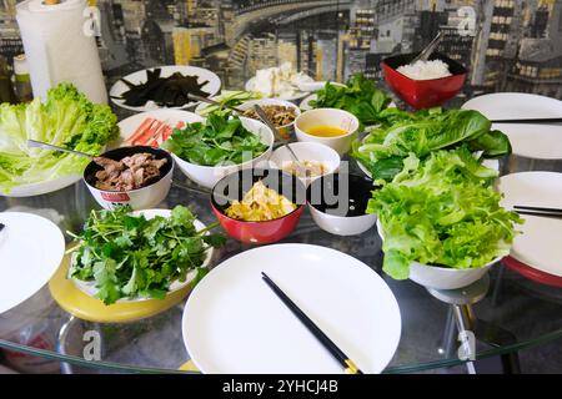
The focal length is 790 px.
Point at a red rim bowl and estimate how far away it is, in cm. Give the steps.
Location: (259, 228)
Endpoints: (211, 205), (304, 205)
Size in the image = 304 - 211 = 93 px
Actual size: about 12.8 cm
Distance = focal length * actual size / size in the image = 790 * 12.8 / 93 = 108.7 cm
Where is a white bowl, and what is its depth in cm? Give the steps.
Location: (172, 286)
Endpoints: (81, 291), (207, 233)
Size in the image = sqrt((207 - 81)^2 + (291 - 233)^2) = 139 px
Actual size: about 17.6 cm
Distance = focal length * actual size / size in the image = 790 * 17.6 / 139 = 100.0 cm
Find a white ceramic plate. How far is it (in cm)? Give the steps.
Location: (272, 329)
Endpoints: (182, 319), (397, 309)
Size in the image = sqrt((397 - 182)^2 + (319 - 309)^2) = 215 px
Actual size: about 26.7 cm
Distance = focal length * actual size / size in the image = 790 * 26.7 / 215 = 98.1 cm
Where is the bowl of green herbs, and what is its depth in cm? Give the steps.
Location: (140, 253)
Endpoints: (70, 266), (224, 241)
Size in the image = sqrt((224 - 70)^2 + (266 - 241)^2) = 156 px
Actual size: about 19.8 cm
Distance = focal length * actual size / size in the image = 790 * 19.8 / 156 = 100.3 cm
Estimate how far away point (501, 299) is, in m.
1.005
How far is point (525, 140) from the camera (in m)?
1.256
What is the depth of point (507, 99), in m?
1.392
